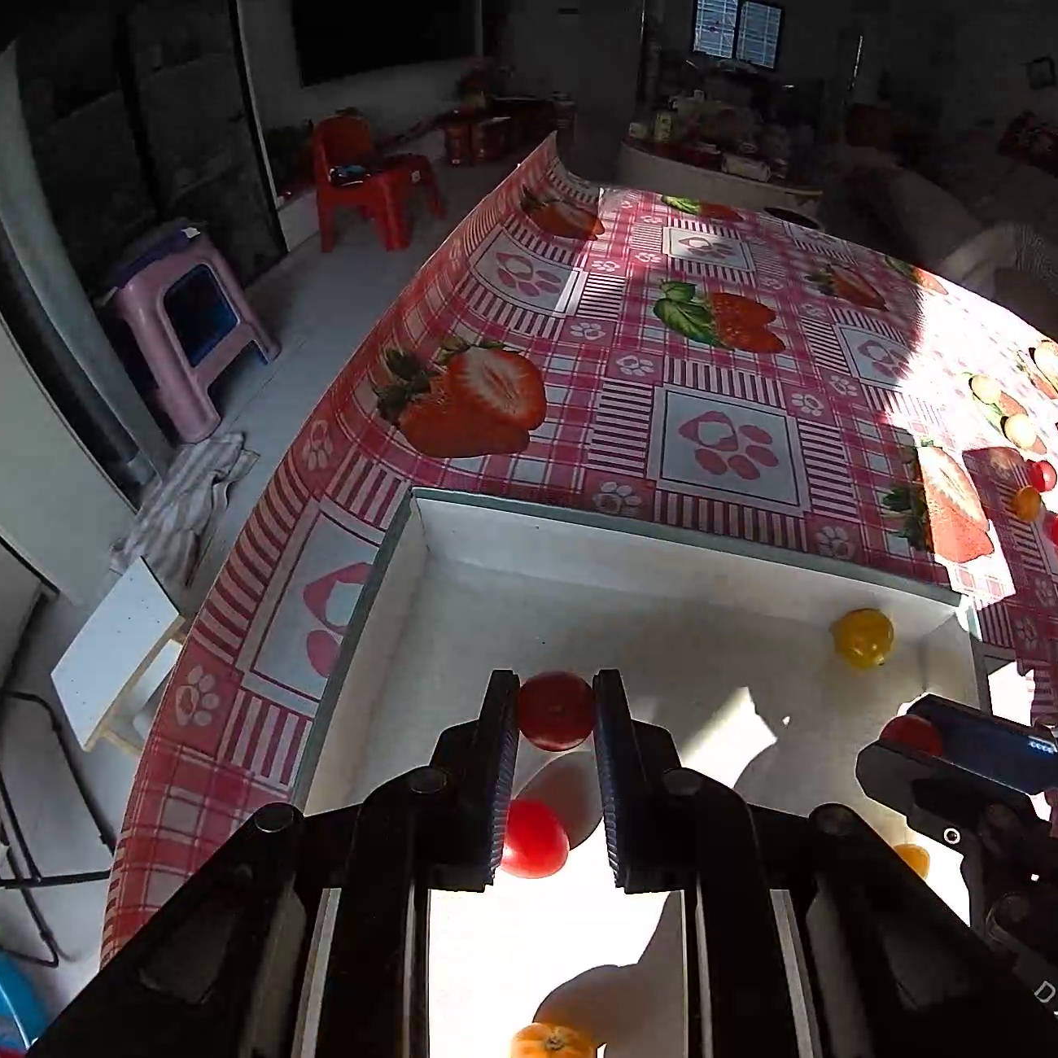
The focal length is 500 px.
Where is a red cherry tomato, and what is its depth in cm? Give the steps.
Pixel: (557, 710)
Edges: (555, 671), (555, 751)
Apparent size = 751 - 671 = 80 px
True size ≈ 1.9 cm
Distance = focal length * true size / apparent size = 500 * 1.9 / 80 = 11.9 cm
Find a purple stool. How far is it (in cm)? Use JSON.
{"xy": [182, 326], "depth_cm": 85.3}
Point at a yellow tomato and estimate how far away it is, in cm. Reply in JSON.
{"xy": [863, 637], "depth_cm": 15.5}
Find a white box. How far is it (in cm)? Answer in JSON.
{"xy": [634, 538], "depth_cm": 15.7}
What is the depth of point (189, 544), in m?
0.85
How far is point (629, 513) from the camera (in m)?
0.20
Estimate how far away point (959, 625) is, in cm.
14.3
